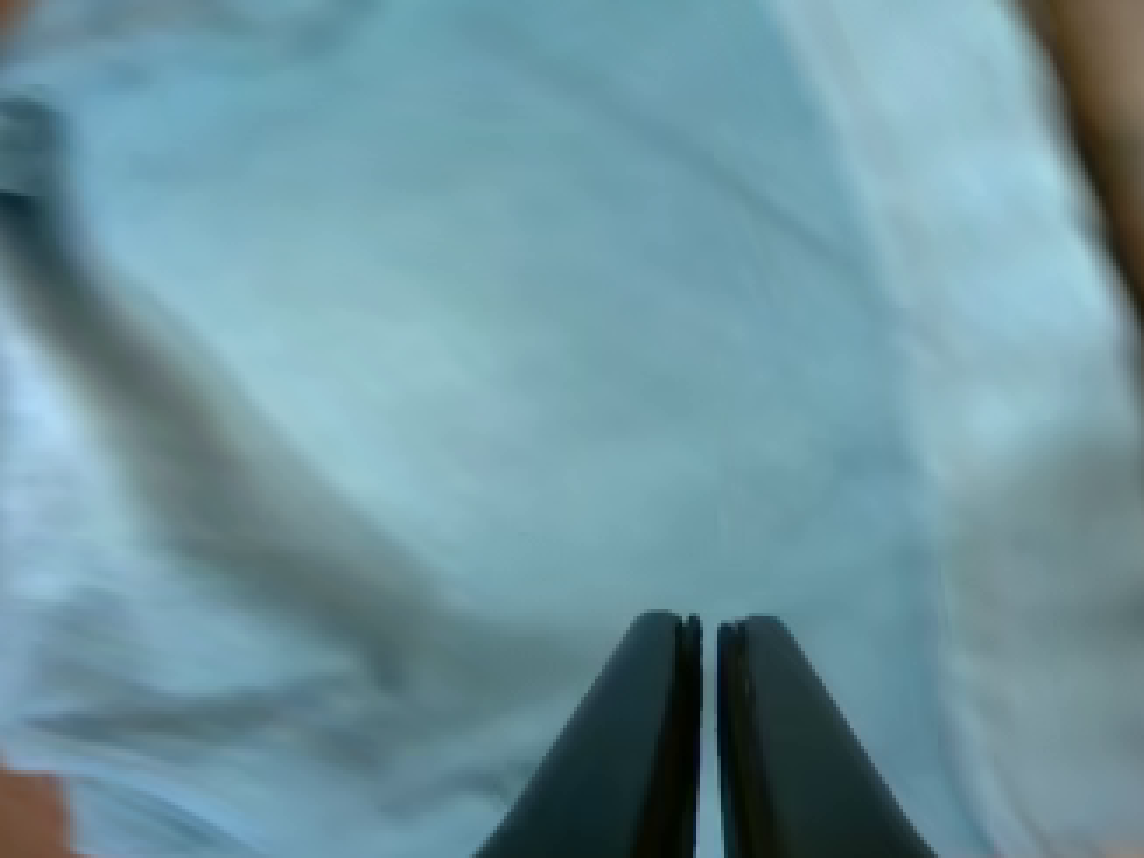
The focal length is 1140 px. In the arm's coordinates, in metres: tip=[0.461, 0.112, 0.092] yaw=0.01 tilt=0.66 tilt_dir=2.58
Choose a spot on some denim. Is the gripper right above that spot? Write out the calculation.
Denim: pixel (460, 281)
Going straight down, the gripper lands at: (1026, 457)
Offset right in the picture ≈ -0.120 m
Offset up in the picture ≈ 0.018 m
Picture right, in the arm's axes = (cos(yaw), sin(yaw)) = (cos(0.01), sin(0.01)) = (1.000, 0.010)
Picture up, in the arm's axes = (-sin(yaw), cos(yaw)) = (-0.010, 1.000)
Move = offset right · picture right + offset up · picture up = -0.120 · (1.000, 0.010) + 0.018 · (-0.010, 1.000) = (-0.120, 0.017) m
Target = tip + move = (0.461, 0.112) + (-0.120, 0.017) = (0.341, 0.129) m
Length of the move = √((-0.120)² + 0.017²) = 0.121 m
Lined up (within 0.02 m)? 0.121 ≥ 0.02, so no
